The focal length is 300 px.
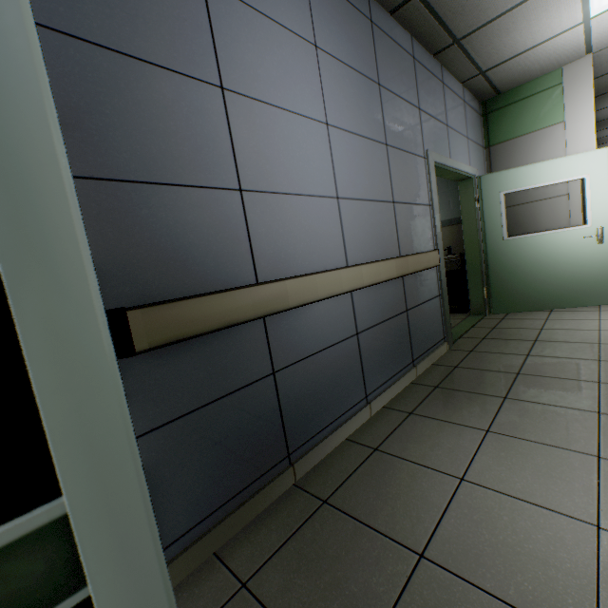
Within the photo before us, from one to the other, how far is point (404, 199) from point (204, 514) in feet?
9.13

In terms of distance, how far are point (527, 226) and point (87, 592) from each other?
598 cm

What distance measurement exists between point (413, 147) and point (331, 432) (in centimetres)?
276

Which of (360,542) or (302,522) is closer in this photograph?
(360,542)

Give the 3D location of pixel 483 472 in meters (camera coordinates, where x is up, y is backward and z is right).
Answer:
(-0.87, -1.57, 0.93)

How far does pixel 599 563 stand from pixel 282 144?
228 cm

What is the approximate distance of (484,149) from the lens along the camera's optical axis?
193 inches

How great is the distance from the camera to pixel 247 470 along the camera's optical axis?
1523 millimetres

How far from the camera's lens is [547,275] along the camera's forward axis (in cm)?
427

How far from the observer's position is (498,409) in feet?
6.93

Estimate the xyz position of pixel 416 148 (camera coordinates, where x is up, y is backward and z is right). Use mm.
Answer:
(1566, -3064, 1135)

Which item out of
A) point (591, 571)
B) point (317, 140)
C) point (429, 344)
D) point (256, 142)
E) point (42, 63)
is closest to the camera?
point (42, 63)

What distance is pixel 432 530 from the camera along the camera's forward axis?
1296 millimetres

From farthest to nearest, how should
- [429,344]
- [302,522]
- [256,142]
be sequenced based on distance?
1. [429,344]
2. [256,142]
3. [302,522]

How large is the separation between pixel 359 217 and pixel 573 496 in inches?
76.7

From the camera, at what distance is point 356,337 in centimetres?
223

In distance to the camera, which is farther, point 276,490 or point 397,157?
point 397,157

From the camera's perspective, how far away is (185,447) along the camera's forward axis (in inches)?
51.4

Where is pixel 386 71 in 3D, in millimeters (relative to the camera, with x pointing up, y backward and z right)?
(2036, -2664, 720)

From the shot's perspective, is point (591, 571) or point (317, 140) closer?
point (591, 571)

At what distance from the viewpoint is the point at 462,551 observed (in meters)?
1.19

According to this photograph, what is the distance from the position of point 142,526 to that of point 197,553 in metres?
1.22

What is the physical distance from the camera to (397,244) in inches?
107
